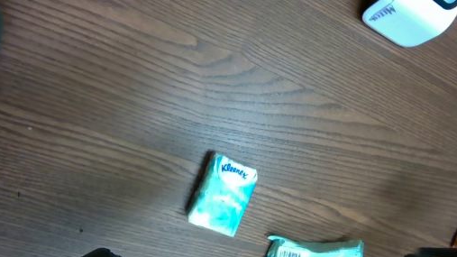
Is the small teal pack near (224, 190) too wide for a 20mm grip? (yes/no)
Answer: Yes.
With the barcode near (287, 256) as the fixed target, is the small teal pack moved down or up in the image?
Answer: down
